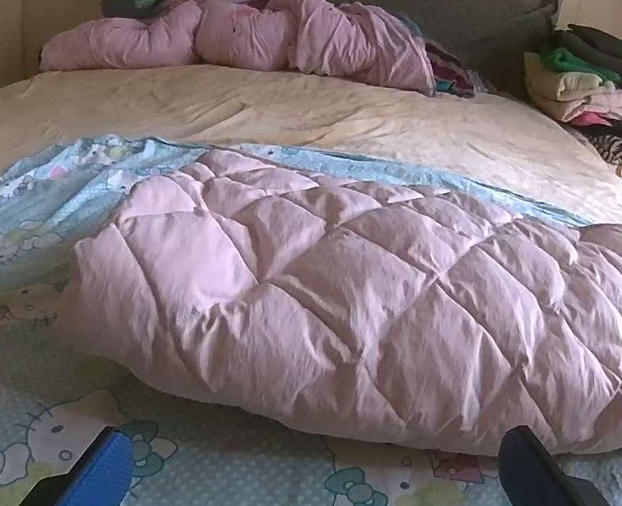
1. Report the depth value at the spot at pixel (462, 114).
Around 126.0 centimetres.
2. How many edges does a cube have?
A cube has twelve edges.
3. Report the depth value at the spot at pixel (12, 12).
194.6 centimetres or so.
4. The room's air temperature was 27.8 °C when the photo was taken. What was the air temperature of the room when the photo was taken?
27.8 °C
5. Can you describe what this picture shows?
A gripper's two fingertips are in front of a bed where a pink quilted item lies on a blue patterned sheet, with more bedding and a stack of folded fabrics behind.
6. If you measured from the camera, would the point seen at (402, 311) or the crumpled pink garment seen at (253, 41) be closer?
The point seen at (402, 311) is closer.
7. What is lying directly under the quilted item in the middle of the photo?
A light blue sheet with a cartoon cat print is lying under it.
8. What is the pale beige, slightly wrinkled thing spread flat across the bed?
A bed sheet
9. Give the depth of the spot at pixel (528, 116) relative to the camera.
Depth: 149.9 centimetres.
